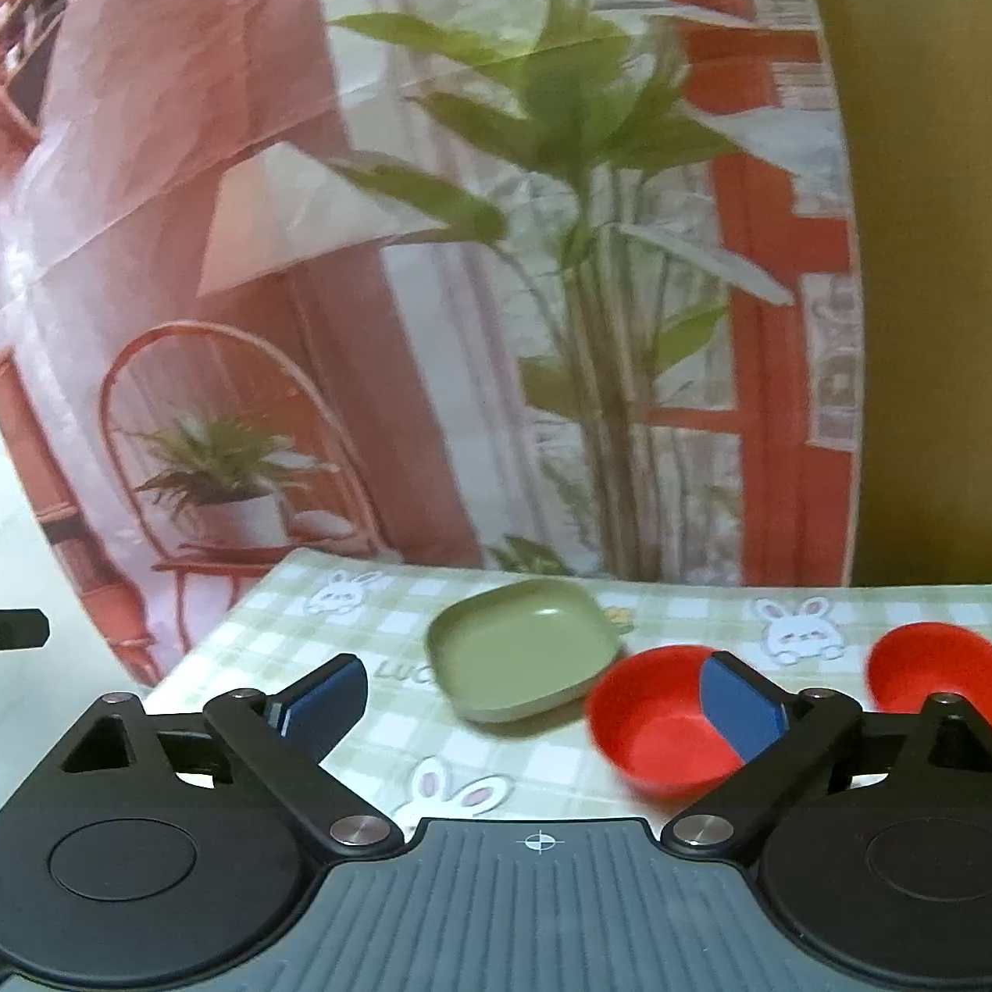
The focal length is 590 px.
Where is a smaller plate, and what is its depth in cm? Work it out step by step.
Pixel: (514, 651)
Opposite edges: (434, 676), (610, 622)
Size in pixels = √((610 − 434)² + (676 − 622)²) = 184 px
Real size ≈ 15.2 cm
Depth = focal length × real size / size in pixels = 590 × 15.2 / 184 = 48.7 cm
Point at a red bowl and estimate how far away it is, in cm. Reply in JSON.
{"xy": [648, 726], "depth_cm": 39.5}
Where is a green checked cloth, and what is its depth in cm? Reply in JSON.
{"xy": [497, 775], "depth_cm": 38.5}
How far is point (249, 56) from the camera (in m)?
0.371
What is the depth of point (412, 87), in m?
0.381
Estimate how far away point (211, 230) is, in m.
0.480
